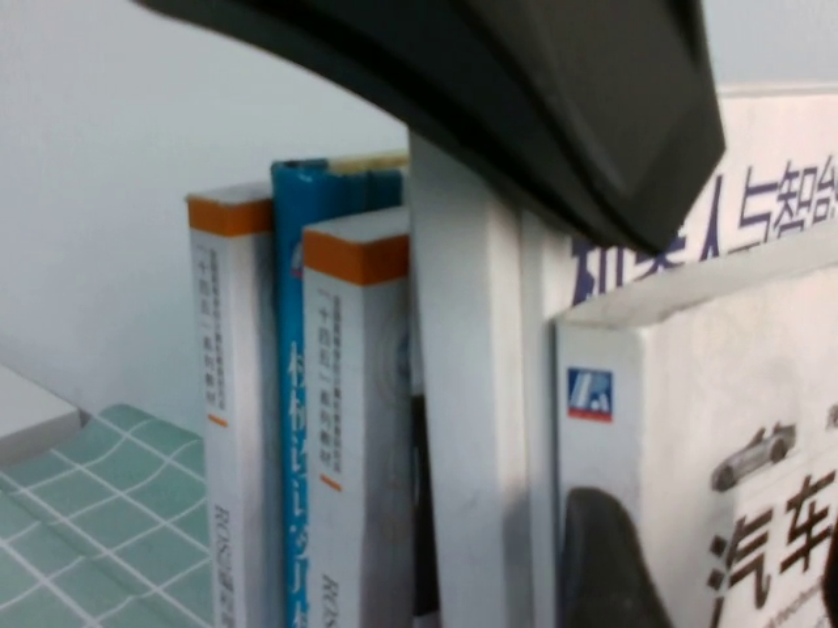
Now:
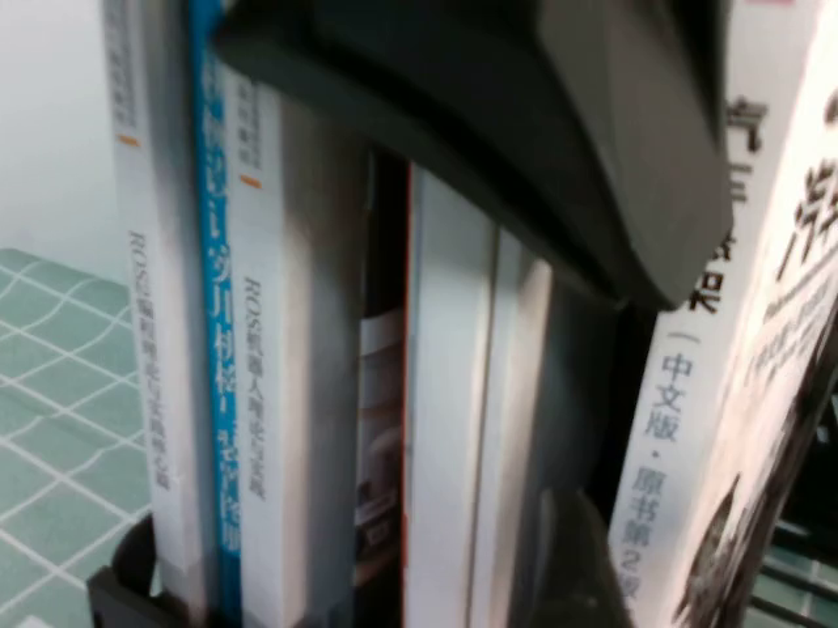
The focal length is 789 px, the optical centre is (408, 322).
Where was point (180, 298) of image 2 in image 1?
[256, 577]
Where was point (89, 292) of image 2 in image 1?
[191, 454]
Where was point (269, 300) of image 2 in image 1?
[344, 605]
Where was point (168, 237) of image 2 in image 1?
[248, 518]
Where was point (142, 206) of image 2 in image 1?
[225, 485]
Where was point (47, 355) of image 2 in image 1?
[145, 523]
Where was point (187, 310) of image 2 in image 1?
[264, 588]
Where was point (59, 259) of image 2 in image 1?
[166, 417]
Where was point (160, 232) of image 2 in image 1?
[241, 513]
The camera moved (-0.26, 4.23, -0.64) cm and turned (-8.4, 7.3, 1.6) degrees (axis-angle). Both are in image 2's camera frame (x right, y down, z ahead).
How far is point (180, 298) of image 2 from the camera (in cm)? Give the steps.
Match in image 1: (256, 577)
Lens distortion: small
Without the rotation = (256, 577) rotated by (8.4, -7.3, -1.6) degrees = (162, 466)
Parallax in y = 466 − 298 = 168 px
Pixels from centre = 466 − 322 = 144 px
Depth = (focal length × move down − pixels from centre × move ahead) ÷ parallax = (789 × 4.23 − 144 × (-0.64)) ÷ 168 = (3337.47 − (-92.16)) ÷ 168 = 3429.63 ÷ 168 = 20.4 cm
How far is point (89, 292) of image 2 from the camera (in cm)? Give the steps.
Match in image 1: (191, 454)
Lens distortion: small
Without the rotation = (191, 454) rotated by (8.4, -7.3, -1.6) degrees = (85, 348)
Parallax in y = 348 − 292 = 56 px
Pixels from centre = 348 − 322 = 26 px
Depth = (focal length × move down − pixels from centre × move ahead) ÷ parallax = (789 × 4.23 − 26 × (-0.64)) ÷ 56 = (3337.47 − (-16.64)) ÷ 56 = 3354.11 ÷ 56 = 59.9 cm
